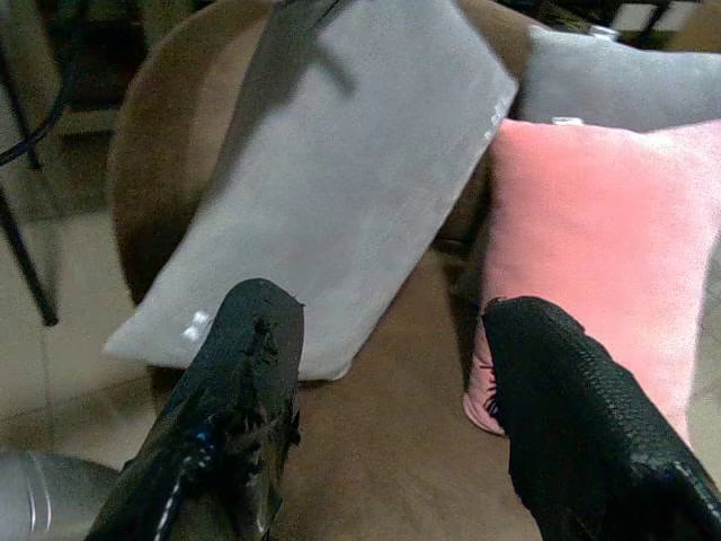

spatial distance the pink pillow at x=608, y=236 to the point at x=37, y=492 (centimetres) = 59.7
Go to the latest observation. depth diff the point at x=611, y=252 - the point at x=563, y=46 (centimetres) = -10.0
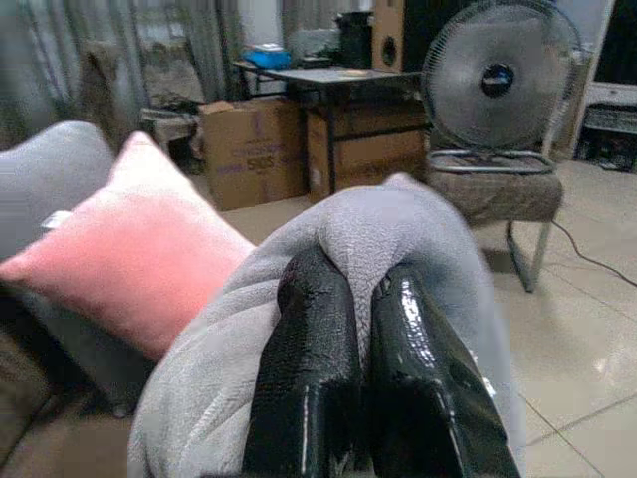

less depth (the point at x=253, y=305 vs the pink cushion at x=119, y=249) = point at x=253, y=305
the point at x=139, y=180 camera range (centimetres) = 56.6
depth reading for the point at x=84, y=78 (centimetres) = 126.6
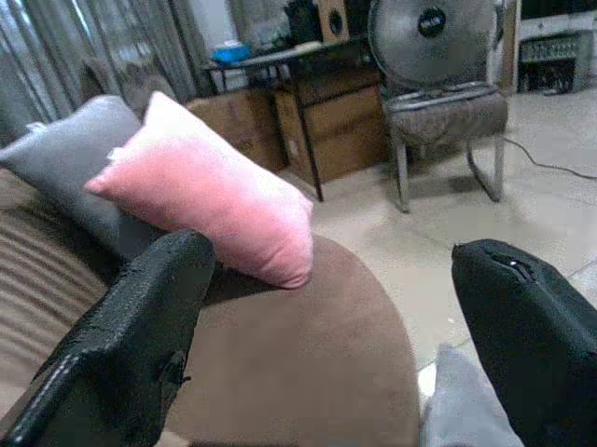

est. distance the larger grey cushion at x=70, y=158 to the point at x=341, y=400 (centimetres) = 57.9
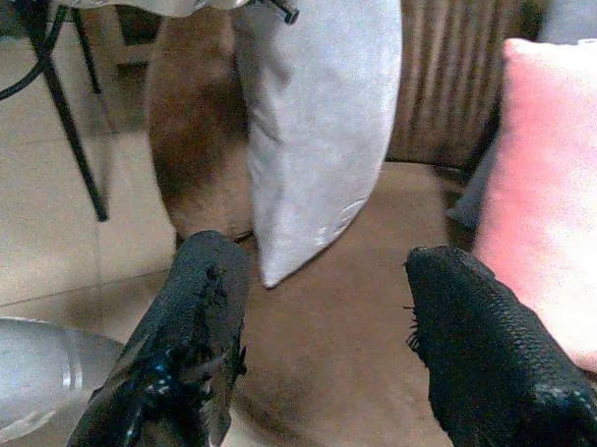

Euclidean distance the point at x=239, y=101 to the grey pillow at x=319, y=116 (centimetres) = 9.6
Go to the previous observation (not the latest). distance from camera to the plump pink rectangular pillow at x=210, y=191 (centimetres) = 62.0
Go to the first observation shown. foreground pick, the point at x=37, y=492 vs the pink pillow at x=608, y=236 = point at x=37, y=492
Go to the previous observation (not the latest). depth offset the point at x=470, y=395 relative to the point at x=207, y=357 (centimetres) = -9.6
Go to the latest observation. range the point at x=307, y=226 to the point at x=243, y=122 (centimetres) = 15.4
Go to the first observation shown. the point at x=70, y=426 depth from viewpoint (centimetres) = 86.7
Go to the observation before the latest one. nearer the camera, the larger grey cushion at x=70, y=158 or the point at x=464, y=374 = point at x=464, y=374
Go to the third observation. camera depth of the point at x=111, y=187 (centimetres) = 55.2
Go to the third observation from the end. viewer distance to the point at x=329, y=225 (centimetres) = 8.5
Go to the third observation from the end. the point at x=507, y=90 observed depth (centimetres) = 126.5
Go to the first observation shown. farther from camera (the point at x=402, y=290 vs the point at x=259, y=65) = point at x=402, y=290
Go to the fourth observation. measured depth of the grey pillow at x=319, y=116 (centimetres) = 46.9
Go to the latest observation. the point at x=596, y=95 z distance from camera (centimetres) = 42.7
